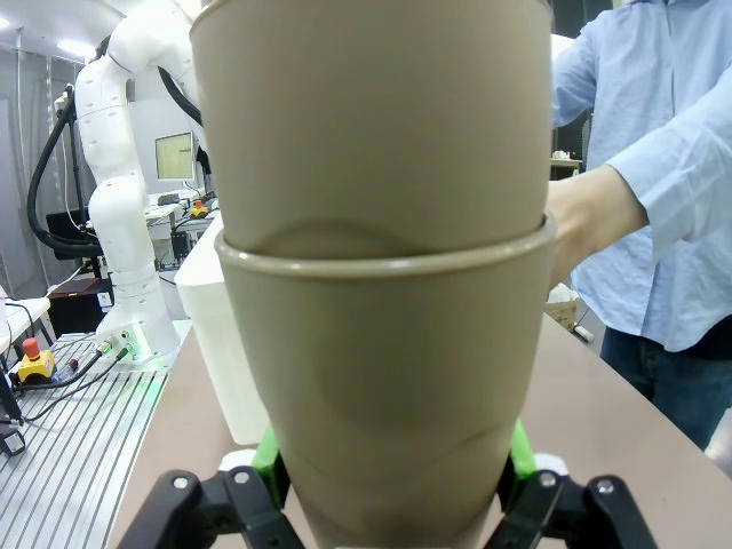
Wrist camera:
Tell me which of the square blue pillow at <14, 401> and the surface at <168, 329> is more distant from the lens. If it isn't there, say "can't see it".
can't see it
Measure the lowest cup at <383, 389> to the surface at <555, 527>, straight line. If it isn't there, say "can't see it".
6.7cm
